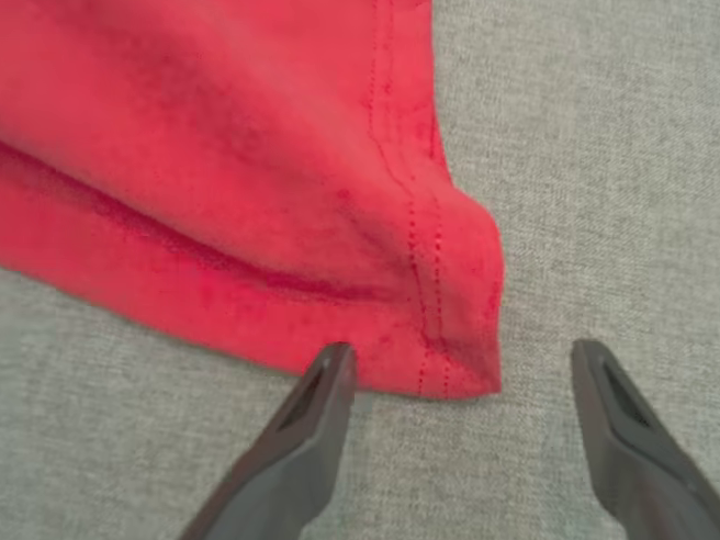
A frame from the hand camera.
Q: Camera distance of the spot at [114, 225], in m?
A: ~0.136 metres
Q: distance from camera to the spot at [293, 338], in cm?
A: ~12.4 centimetres
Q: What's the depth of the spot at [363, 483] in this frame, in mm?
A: ~119 millimetres
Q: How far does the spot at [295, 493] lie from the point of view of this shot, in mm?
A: ~79 millimetres
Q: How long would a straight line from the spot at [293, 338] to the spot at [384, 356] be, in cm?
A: ~2.1 centimetres
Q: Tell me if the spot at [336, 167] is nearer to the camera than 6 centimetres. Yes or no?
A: no
